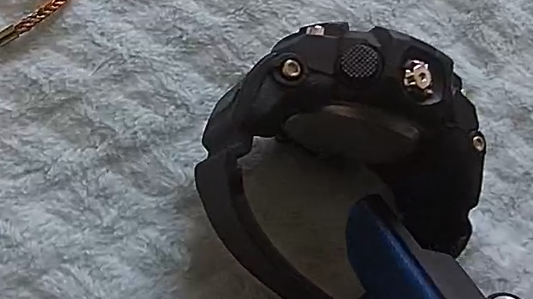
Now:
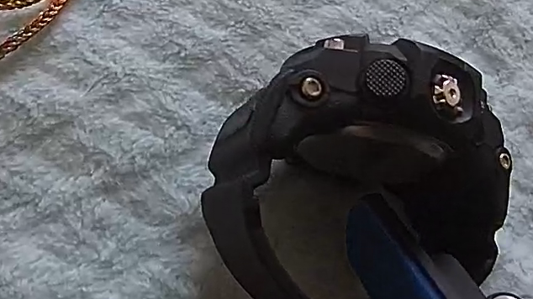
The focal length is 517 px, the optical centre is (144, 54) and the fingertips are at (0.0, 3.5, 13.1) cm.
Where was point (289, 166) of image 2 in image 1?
[279, 144]
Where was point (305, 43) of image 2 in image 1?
[300, 31]
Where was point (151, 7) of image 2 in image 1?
out of view
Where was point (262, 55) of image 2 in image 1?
[259, 41]
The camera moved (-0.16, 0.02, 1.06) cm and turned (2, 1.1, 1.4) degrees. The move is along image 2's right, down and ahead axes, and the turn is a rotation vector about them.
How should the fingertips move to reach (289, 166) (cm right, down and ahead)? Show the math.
In image 1: (279, 144)
Lens distortion: small
Without the rotation = (279, 144) rotated by (-2, -1.1, -1.4) degrees = (272, 159)
Parallax in x = 272 - 289 = -17 px
Pixels from centre = 272 - 144 = 128 px
Depth = (focal length · move right - pixels from centre · move ahead) / parallax = (517 · (-0.16) - 128 · 1.06) / (-17) = (-82.72 - 135.68) / (-17) = -218.4 / (-17) = 12.8 cm
Right of the camera ≈ 3.8 cm
Down from the camera ≈ 2.9 cm
From the fingertips = (right, down, depth) - fingertips = (3.8, 2.9, 12.8) - (0.0, 3.5, 13.1) = (3.8, -0.6, -0.3) cm
If I closed now, would that point be between the fingertips? maybe
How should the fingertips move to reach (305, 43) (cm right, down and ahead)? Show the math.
In image 1: (300, 31)
Lens distortion: small
Without the rotation = (300, 31) rotated by (-2, -1.1, -1.4) degrees = (289, 45)
Parallax in x = 289 - 305 = -16 px
Pixels from centre = 289 - 144 = 145 px
Depth = (focal length · move right - pixels from centre · move ahead) / parallax = (517 · (-0.16) - 145 · 1.06) / (-16) = (-82.72 - 153.7) / (-16) = -236.42 / (-16) = 14.8 cm
Right of the camera ≈ 4.8 cm
Down from the camera ≈ -0.3 cm
From the fingertips = (right, down, depth) - fingertips = (4.8, -0.3, 14.8) - (0.0, 3.5, 13.1) = (4.8, -3.8, 1.7) cm
If I closed now, would that point be between the fingertips? no
